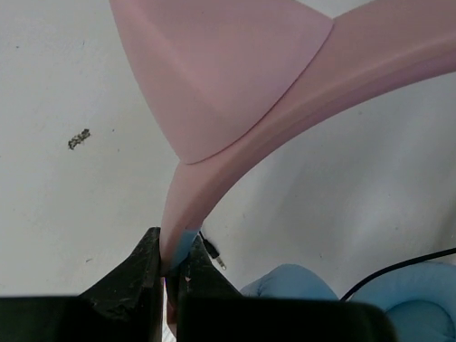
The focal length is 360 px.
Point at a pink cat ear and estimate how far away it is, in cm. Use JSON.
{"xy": [217, 49], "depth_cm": 8.5}
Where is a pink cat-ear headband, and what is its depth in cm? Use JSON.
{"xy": [241, 67], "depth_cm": 8.4}
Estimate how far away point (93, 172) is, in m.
0.375
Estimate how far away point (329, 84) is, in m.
0.079
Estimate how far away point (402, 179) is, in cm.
33.1
